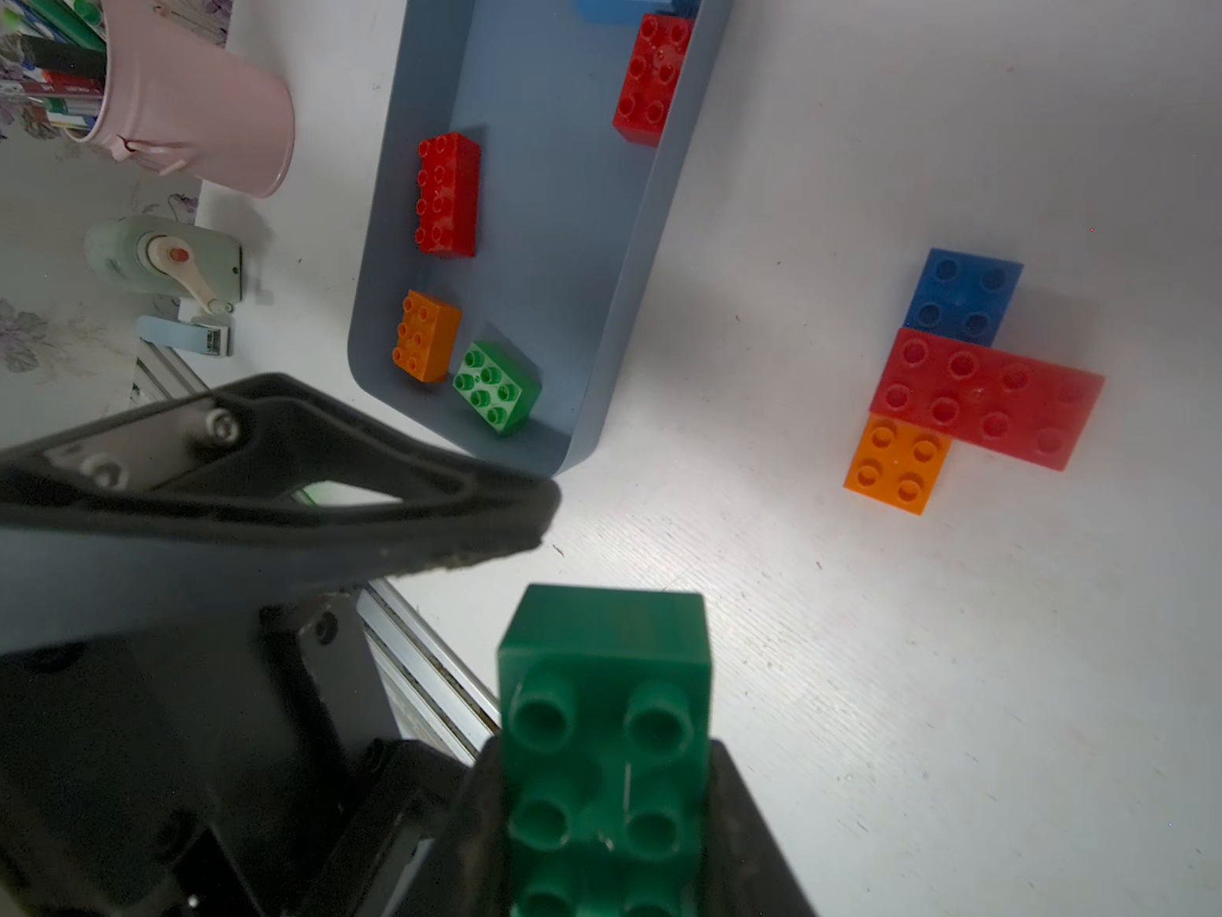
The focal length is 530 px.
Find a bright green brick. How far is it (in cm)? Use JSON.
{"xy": [497, 386], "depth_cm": 31.5}
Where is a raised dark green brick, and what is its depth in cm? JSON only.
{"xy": [605, 733], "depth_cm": 7.7}
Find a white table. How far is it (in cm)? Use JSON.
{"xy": [984, 651], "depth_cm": 22.6}
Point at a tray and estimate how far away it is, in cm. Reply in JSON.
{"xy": [553, 204], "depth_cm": 30.9}
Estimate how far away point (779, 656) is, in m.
0.27
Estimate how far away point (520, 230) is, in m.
0.32
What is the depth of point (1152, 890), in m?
0.20
